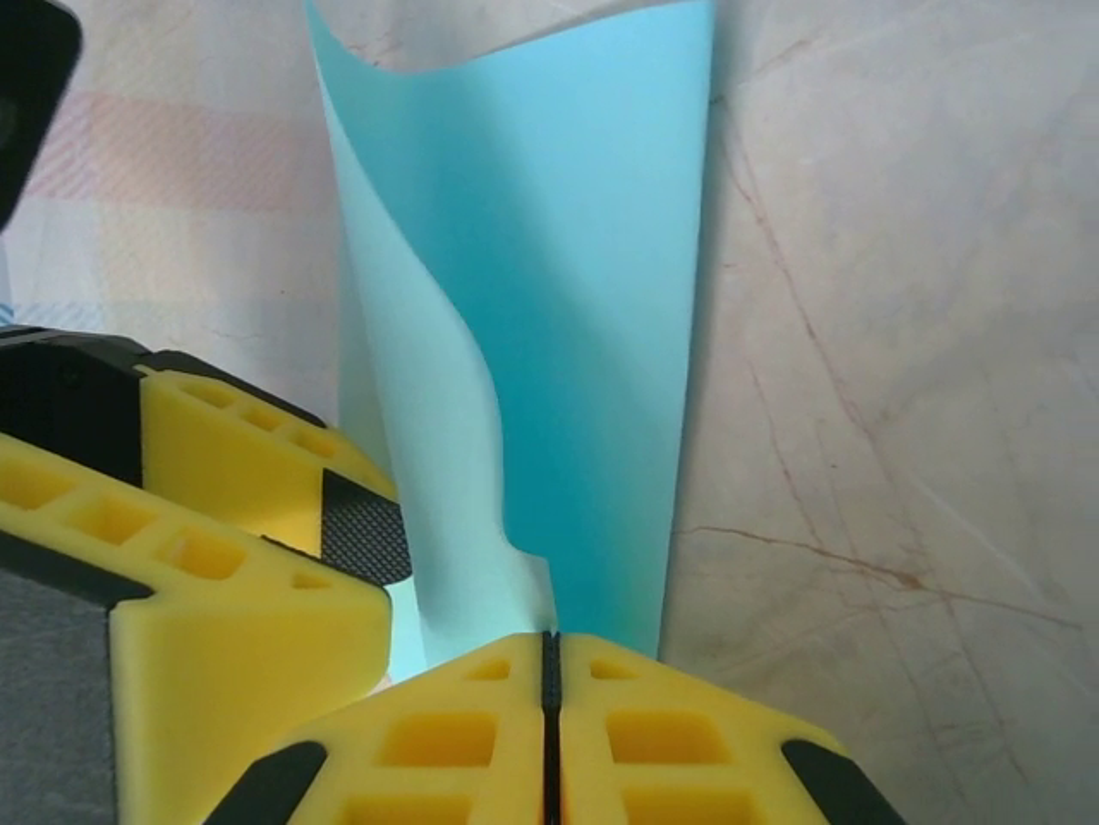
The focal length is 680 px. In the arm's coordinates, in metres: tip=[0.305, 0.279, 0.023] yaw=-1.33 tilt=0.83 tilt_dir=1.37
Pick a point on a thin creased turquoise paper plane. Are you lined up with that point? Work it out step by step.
Thin creased turquoise paper plane: at (586, 344)
Where the gripper would land if lowered straight down: (607, 640)
Gap right in the image ≈ -0.003 m
Gap up in the image ≈ 0.044 m
Image right, in the arm's axes = (cos(yaw), sin(yaw)) = (cos(-1.33), sin(-1.33)) = (0.238, -0.971)
Image up, in the arm's axes = (-sin(yaw), cos(yaw)) = (0.971, 0.238)
Move = gap right * image right + gap up * image up = -0.003 * (0.238, -0.971) + 0.044 * (0.971, 0.238) = (0.042, 0.013) m
Target = tip + move = (0.305, 0.279) + (0.042, 0.013) = (0.347, 0.292) m
Distance to move = sqrt(0.042^2 + 0.013^2) = 0.044 m
Lined up (within 0.02 m)? 0.044 >= 0.02, so no
